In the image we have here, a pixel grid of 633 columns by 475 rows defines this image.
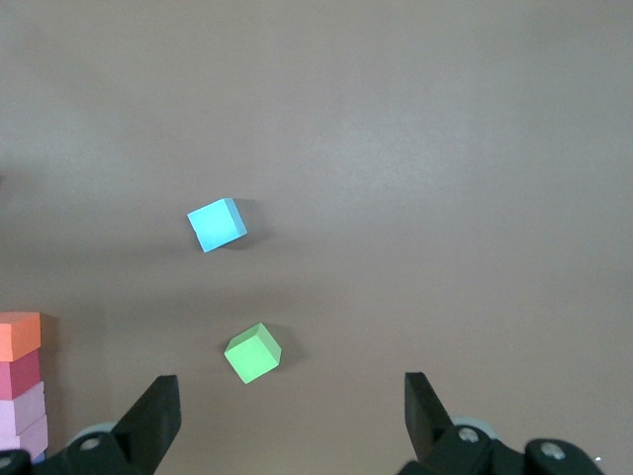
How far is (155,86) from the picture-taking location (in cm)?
58.8

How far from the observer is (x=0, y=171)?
1.969 ft

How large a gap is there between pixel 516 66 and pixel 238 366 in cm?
62.7

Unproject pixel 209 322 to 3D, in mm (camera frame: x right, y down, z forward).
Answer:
(-181, 137, 631)

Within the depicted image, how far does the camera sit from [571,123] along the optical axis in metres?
0.59

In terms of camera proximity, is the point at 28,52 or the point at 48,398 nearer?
the point at 28,52

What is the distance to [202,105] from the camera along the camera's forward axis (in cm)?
59.1

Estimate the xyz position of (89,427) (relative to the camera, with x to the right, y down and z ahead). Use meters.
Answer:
(-0.395, 0.324, 0.653)

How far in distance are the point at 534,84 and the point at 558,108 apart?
0.175 feet

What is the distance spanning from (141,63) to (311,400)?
0.60 metres

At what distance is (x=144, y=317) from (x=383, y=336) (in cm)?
39.6

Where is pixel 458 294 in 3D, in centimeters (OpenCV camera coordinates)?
(22.9, 9.1, 62.7)

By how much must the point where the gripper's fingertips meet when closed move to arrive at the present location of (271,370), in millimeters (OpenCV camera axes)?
(-69, 161, 478)

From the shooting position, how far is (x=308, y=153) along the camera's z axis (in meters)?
0.60

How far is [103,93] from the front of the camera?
58.9 cm

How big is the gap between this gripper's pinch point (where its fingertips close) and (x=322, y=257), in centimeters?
45.7

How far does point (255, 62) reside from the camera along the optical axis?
58.5 centimetres

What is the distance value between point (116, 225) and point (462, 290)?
571 mm

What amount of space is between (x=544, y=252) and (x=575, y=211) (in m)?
0.08

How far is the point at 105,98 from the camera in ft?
1.94

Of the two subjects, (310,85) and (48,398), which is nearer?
(310,85)

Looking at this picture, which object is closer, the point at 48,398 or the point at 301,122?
the point at 301,122

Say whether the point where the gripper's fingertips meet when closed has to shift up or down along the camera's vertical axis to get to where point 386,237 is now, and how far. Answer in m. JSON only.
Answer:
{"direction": "up", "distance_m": 0.061}

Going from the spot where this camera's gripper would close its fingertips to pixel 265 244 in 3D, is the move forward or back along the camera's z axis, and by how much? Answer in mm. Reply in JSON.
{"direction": "forward", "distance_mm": 453}

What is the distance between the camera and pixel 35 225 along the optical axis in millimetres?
610
